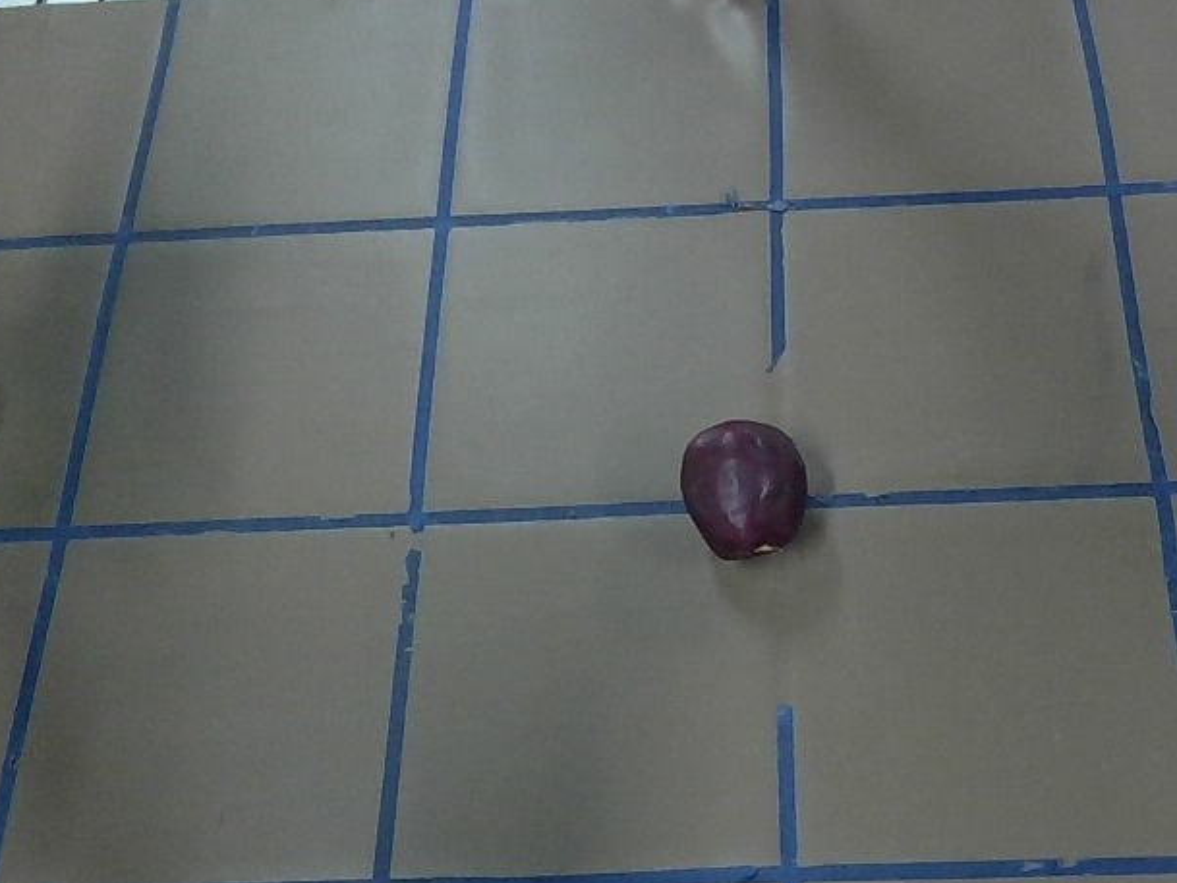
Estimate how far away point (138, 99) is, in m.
1.054
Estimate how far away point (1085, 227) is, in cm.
95.6
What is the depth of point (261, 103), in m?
1.049
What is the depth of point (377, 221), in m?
0.997
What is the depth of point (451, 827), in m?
0.805
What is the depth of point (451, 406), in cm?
93.5
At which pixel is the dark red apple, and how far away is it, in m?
(743, 484), 0.816 m
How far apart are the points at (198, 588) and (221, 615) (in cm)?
2.6
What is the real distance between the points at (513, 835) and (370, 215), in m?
0.480
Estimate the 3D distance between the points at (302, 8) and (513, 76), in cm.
19.8
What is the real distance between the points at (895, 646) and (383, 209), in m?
0.503
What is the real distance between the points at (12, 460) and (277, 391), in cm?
18.6
